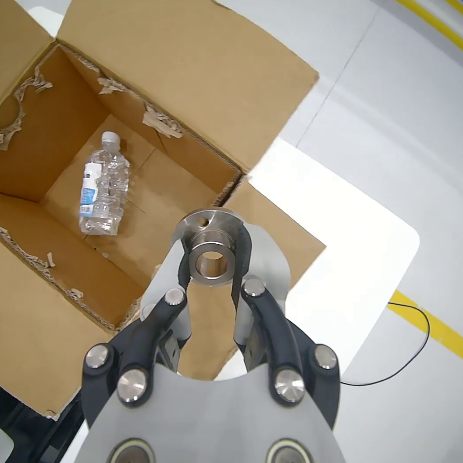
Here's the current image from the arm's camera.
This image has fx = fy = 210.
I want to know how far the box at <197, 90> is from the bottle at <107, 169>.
21.7 centimetres
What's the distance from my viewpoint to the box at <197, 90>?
23.0 centimetres
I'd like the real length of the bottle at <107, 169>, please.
18.0 centimetres
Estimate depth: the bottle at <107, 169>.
35.6 centimetres
